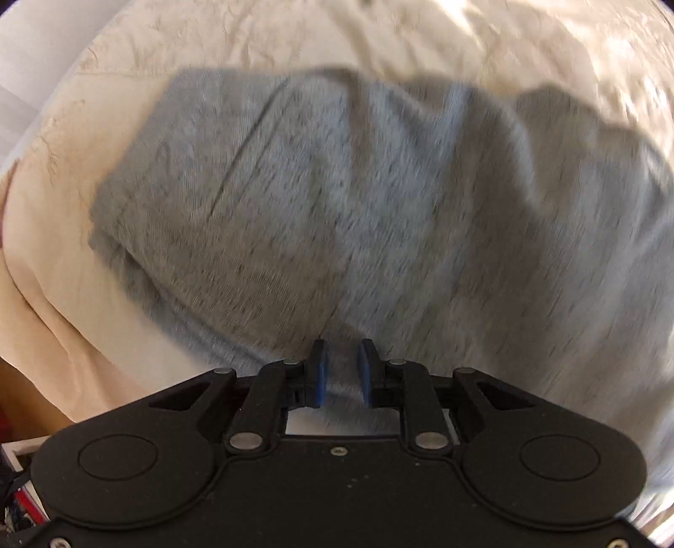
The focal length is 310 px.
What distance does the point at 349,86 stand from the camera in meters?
0.15

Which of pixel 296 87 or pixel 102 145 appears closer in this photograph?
pixel 296 87

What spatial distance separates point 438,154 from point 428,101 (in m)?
0.03

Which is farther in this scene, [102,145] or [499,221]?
[102,145]

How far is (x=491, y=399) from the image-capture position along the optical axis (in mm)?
79

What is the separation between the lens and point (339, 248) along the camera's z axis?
135mm

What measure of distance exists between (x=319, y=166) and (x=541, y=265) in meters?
0.11

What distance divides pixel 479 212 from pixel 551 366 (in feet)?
0.27

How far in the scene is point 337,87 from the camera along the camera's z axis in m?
0.15

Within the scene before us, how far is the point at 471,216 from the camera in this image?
137 millimetres

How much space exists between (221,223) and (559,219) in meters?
0.16

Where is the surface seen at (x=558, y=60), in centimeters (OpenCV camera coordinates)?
(20.1, -20.0, 18.6)

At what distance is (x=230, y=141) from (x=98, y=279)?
0.529 ft

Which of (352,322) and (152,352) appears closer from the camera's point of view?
(352,322)

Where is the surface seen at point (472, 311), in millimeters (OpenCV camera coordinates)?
(59, 15, 134)

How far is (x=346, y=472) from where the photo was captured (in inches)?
2.02

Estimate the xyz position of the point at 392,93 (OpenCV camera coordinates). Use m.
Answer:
(0.026, -0.094, 0.141)

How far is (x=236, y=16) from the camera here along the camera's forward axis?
0.751 feet

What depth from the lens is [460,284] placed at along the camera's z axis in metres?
0.14

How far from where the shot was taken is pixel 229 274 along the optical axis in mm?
142

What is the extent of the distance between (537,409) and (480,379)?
2.4cm
